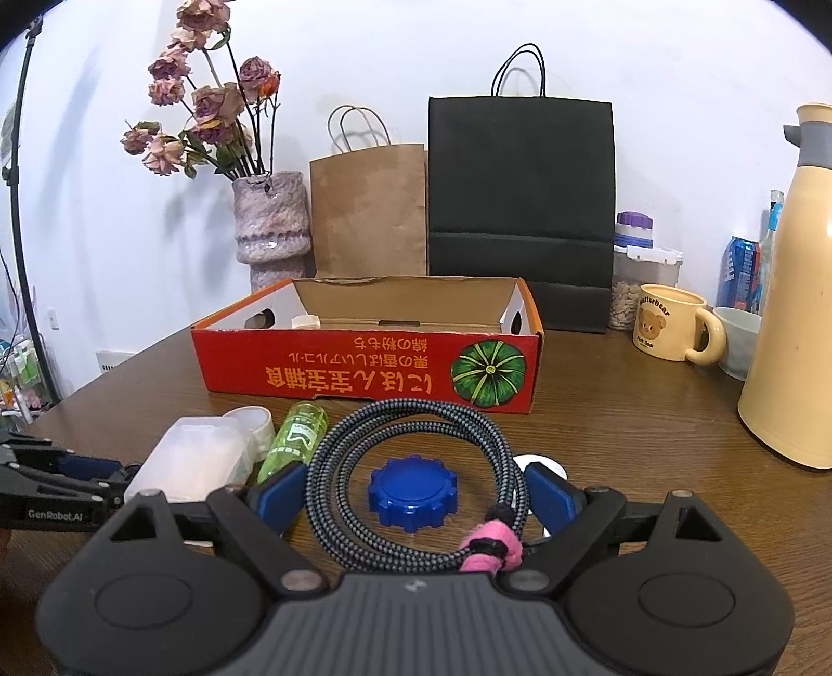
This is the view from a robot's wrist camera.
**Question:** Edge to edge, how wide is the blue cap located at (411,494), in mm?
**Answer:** About 51 mm

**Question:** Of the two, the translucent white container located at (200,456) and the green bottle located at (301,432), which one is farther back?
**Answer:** The green bottle

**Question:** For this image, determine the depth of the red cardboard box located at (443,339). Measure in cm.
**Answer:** About 29.4 cm

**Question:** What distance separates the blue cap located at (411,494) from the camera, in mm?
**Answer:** About 210 mm

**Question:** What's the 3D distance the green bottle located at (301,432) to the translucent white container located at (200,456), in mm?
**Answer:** About 70 mm

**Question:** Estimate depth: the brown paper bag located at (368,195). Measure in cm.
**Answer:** About 55.1 cm

